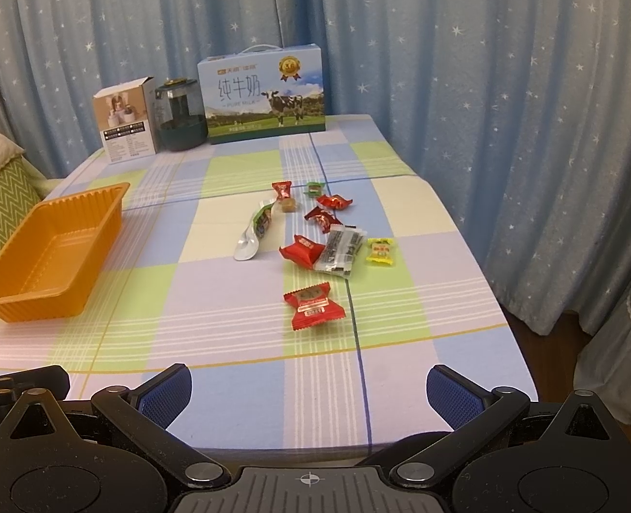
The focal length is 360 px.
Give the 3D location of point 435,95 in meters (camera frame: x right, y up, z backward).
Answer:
(0.331, 0.449, -0.898)

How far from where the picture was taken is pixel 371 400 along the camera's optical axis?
300 millimetres

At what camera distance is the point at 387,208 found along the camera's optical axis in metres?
0.544

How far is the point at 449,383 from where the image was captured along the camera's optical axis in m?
0.103

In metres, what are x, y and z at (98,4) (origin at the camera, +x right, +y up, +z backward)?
(-0.726, 0.878, -0.839)

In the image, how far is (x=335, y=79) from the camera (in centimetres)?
90.5

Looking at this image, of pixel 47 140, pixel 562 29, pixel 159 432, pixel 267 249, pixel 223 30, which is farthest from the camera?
pixel 47 140

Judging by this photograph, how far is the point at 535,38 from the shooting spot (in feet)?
2.390

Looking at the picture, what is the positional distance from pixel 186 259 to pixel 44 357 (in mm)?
237

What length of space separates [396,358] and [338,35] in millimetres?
833

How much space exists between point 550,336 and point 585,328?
183 millimetres

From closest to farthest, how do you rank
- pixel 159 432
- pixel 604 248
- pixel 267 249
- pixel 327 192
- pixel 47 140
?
pixel 159 432 < pixel 267 249 < pixel 327 192 < pixel 604 248 < pixel 47 140

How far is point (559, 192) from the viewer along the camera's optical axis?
954 mm

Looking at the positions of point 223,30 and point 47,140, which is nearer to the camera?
point 223,30

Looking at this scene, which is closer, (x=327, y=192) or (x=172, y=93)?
(x=327, y=192)

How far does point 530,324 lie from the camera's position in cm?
122.9

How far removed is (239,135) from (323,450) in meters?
0.721

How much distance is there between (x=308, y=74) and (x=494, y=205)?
2.485ft

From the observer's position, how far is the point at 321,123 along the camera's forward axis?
0.812m

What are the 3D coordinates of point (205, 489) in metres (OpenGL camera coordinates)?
(-0.019, -0.040, -0.051)

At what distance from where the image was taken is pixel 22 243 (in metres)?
0.462

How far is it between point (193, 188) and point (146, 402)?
60.0 centimetres
